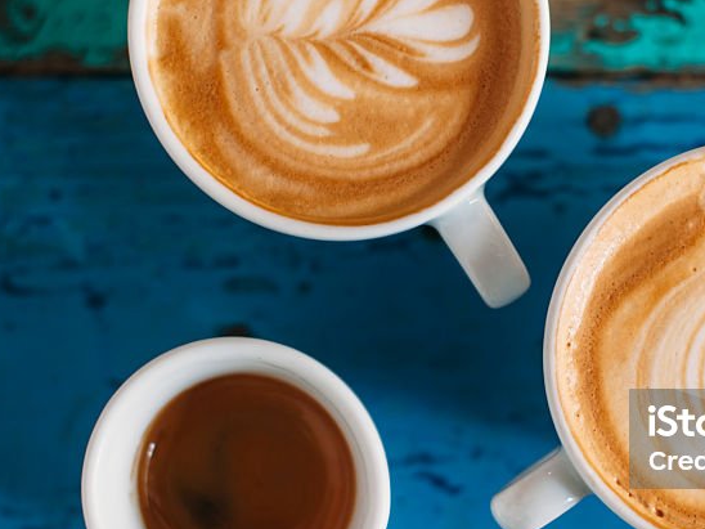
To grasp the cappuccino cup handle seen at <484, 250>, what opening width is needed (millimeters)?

13 millimeters

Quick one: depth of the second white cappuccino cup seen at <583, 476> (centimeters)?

32 centimeters

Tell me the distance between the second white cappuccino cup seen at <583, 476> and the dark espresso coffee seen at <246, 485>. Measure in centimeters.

9 centimeters

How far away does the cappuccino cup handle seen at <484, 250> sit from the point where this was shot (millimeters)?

330 millimeters

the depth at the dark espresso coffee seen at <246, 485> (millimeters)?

354 millimeters

